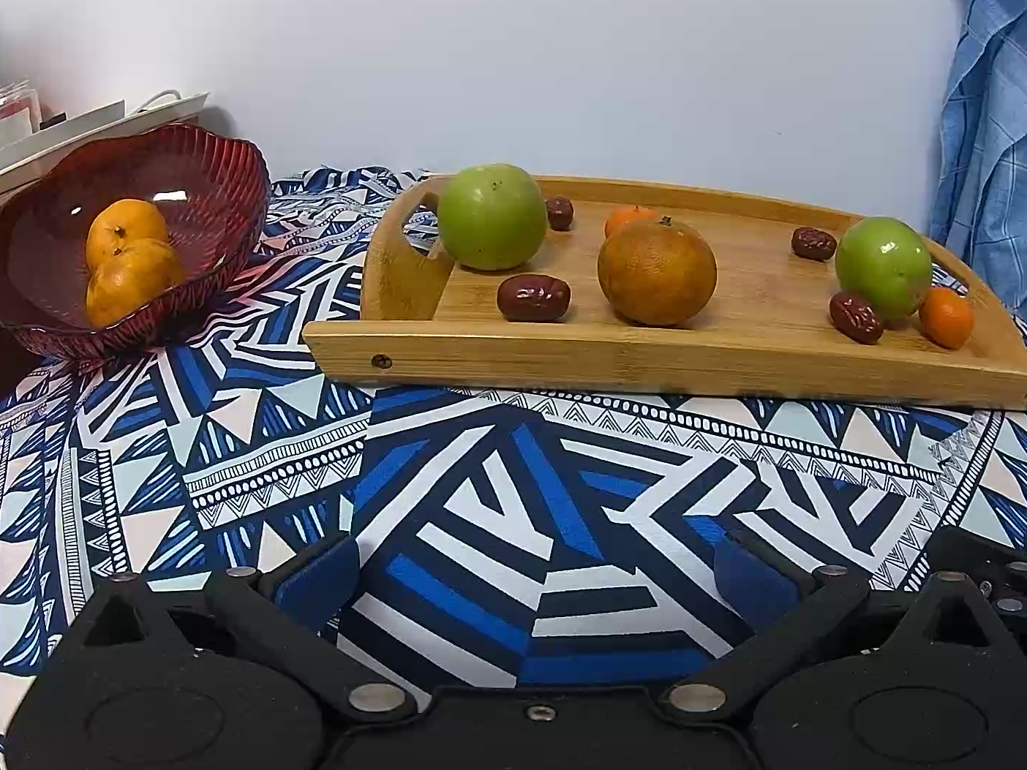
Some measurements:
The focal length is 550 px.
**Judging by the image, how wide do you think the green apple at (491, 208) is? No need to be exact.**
About 5 centimetres.

